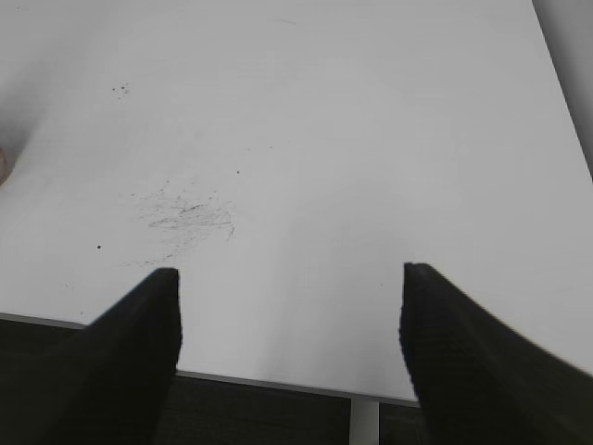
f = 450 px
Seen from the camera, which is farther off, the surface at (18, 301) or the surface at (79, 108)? the surface at (79, 108)
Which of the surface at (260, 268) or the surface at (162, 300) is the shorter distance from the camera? the surface at (162, 300)
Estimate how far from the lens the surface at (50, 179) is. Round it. 42cm
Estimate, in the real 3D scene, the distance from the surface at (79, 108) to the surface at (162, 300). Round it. 44cm
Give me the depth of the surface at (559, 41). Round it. 59cm
